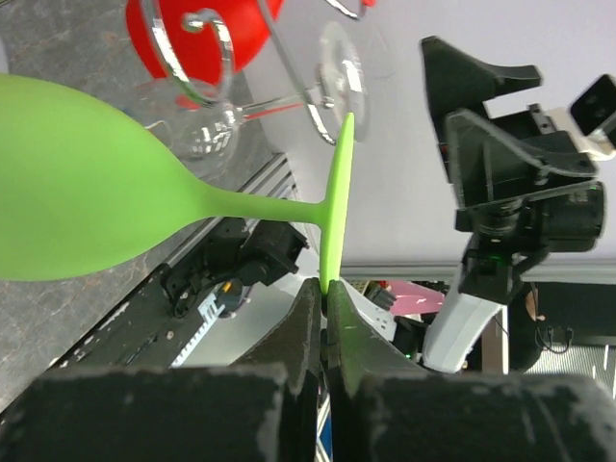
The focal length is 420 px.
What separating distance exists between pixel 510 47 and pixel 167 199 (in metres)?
0.64

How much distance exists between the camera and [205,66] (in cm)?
31.6

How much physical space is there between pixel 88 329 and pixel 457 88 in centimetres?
44.8

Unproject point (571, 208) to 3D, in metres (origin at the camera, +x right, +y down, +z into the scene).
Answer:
(0.243, -0.021, 0.367)

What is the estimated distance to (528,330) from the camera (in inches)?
38.69

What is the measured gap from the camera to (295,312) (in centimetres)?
10.6

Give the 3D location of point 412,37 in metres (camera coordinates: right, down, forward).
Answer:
(0.167, -0.309, 0.651)

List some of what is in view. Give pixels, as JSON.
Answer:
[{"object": "matte lime-green wine glass", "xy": [63, 182]}]

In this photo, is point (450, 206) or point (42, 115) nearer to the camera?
point (42, 115)

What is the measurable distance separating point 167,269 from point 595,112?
509 mm

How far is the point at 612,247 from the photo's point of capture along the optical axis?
70.4 cm

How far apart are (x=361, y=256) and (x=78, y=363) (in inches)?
23.79

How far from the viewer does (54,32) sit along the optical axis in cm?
44.3

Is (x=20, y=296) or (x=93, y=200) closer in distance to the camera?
(x=93, y=200)

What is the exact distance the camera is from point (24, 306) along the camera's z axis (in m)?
0.41

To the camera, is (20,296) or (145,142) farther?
(20,296)

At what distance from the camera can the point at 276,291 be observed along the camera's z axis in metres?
0.80

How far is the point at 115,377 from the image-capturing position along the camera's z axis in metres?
0.03
